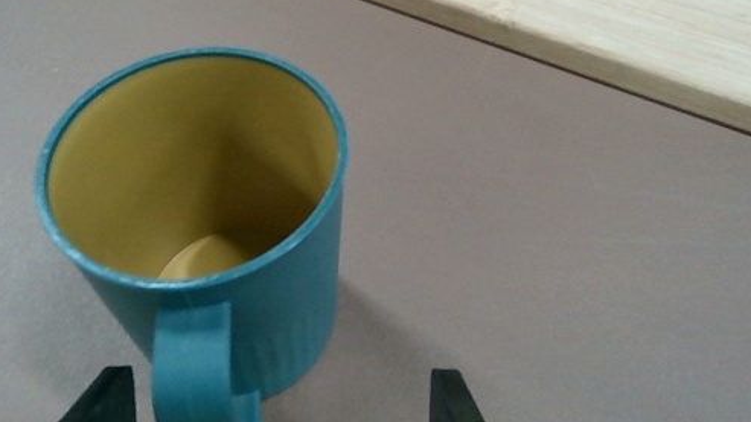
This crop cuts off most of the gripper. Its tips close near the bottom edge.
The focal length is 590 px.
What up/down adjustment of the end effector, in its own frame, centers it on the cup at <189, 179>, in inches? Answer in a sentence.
It's 2.3 inches up in the gripper's frame.
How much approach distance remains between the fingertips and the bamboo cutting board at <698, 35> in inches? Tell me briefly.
The bamboo cutting board at <698, 35>: 6.1 inches.
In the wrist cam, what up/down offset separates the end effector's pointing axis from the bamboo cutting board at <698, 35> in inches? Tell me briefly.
A correction of 5.0 inches up.
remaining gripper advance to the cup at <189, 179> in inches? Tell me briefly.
Something like 2.6 inches.
